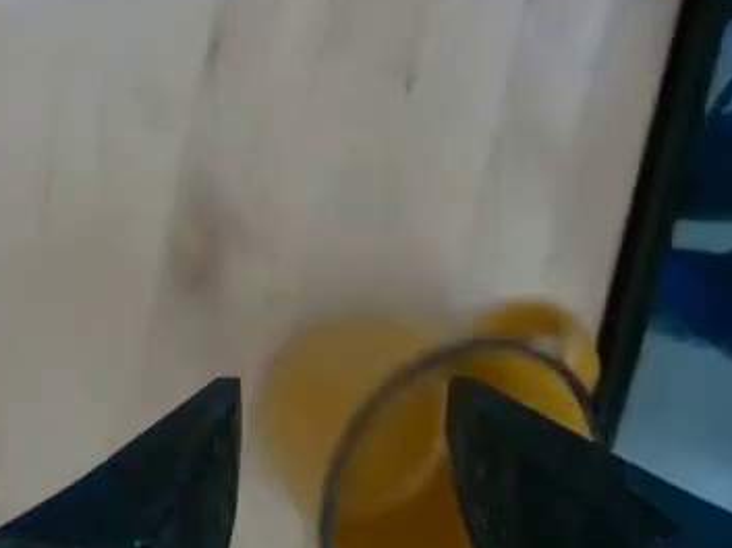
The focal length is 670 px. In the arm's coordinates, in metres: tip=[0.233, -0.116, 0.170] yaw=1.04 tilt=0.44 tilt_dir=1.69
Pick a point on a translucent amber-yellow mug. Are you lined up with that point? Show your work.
Translucent amber-yellow mug: at (359, 374)
Going straight down, the gripper lands at: (155, 298)
Offset right in the image ~ 0.083 m
Offset up in the image ~ -0.035 m
Image right, in the arm's axes = (cos(yaw), sin(yaw)) = (cos(1.04), sin(1.04)) = (0.506, 0.862)
Image up, in the arm's axes = (-sin(yaw), cos(yaw)) = (-0.862, 0.506)
Move = offset right * image right + offset up * image up = 0.083 * (0.506, 0.862) + (-0.035) * (-0.862, 0.506) = (0.072, 0.054) m
Target = tip + move = (0.233, -0.116) + (0.072, 0.054) = (0.305, -0.062) m
Length of the move = sqrt(0.072**2 + 0.054**2) = 0.090 m
Lined up (within 0.02 m)? 0.090 >= 0.02, so no
